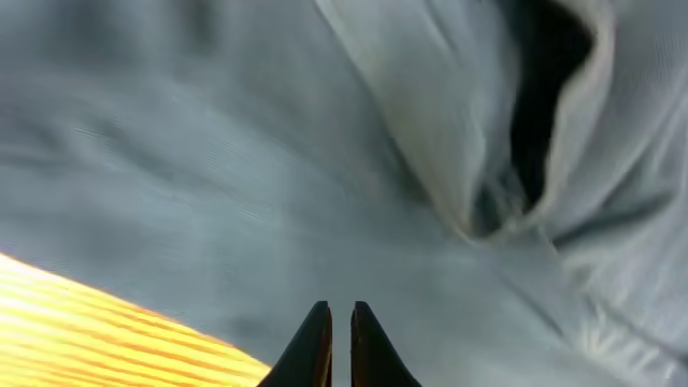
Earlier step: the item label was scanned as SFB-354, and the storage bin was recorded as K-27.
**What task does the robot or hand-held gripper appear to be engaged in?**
Handling or folding a garment

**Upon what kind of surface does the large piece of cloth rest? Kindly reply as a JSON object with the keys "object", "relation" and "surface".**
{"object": "cloth", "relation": "on", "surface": "yellow striped surface"}

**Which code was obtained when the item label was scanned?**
SFB-354

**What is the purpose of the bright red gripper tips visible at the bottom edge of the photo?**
The gripper tips at the bottom edge are dark, not bright red.

**Range to the blurred shirt fabric located at <269, 161>?**
144 mm

**Estimate the distance that separates the spot at <60, 262> and the blurred shirt fabric located at <269, 161>.**
86 mm

